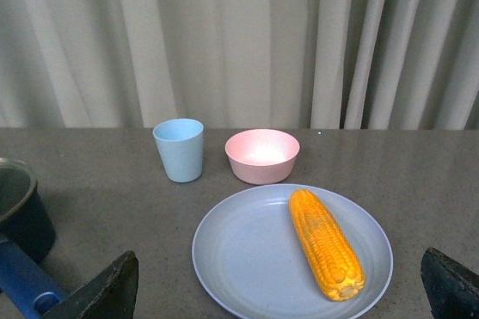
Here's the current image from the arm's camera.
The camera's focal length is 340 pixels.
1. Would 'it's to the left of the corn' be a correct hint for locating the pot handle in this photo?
yes
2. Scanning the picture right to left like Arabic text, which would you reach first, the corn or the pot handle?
the corn
